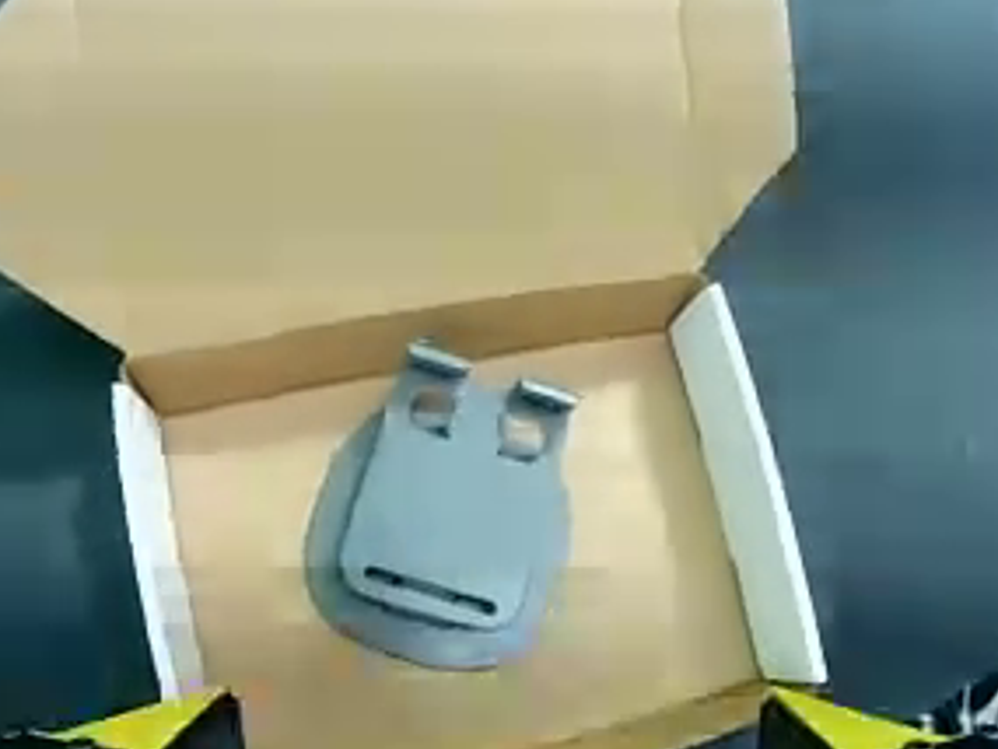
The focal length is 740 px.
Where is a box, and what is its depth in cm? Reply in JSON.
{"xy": [747, 533], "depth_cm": 24.2}
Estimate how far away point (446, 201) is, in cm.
21.1
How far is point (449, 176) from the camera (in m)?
0.209
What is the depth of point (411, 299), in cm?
21.9
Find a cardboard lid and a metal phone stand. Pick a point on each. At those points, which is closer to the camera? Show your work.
Cardboard lid: pixel (372, 71), depth ≈ 19.3 cm
Metal phone stand: pixel (442, 533), depth ≈ 22.2 cm
Comparison: 19.3 < 22.2
Closer: cardboard lid
